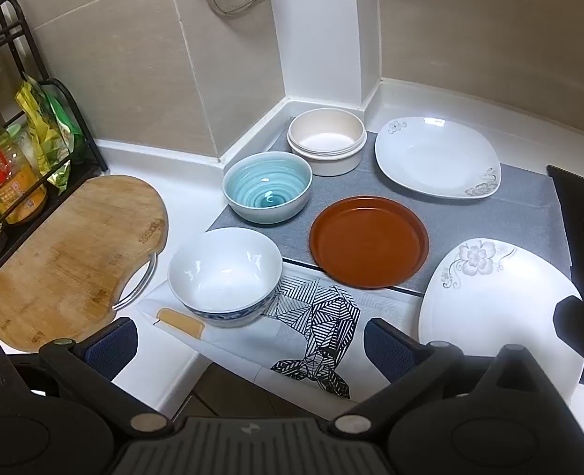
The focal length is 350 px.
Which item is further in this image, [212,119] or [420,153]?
[420,153]

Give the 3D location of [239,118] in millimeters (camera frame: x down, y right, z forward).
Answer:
(-175, -75, 490)

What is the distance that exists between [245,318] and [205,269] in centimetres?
7.7

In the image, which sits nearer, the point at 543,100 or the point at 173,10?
the point at 173,10

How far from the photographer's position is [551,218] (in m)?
0.40

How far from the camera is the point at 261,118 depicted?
54.3 cm

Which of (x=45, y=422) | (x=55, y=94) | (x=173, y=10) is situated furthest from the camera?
(x=55, y=94)

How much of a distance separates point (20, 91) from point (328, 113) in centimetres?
50.3

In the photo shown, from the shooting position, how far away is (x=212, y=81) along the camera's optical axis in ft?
1.35

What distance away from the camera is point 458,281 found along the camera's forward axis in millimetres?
343

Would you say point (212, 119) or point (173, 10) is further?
point (212, 119)

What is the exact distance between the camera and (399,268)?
375 mm

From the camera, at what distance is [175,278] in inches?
13.46

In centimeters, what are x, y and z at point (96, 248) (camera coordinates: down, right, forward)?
(1.6, -26.7, 42.7)

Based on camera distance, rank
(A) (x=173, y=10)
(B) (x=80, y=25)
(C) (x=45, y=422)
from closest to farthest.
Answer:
(C) (x=45, y=422), (A) (x=173, y=10), (B) (x=80, y=25)

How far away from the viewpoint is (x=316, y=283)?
37.4cm

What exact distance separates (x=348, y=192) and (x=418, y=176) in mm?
109

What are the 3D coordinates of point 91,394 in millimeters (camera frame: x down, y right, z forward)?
(36, -44, 63)

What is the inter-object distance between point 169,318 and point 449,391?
0.33 metres

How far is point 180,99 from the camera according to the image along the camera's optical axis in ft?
1.37

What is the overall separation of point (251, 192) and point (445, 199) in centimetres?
26.9

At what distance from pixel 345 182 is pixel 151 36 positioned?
1.083 feet

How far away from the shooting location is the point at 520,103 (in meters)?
0.52
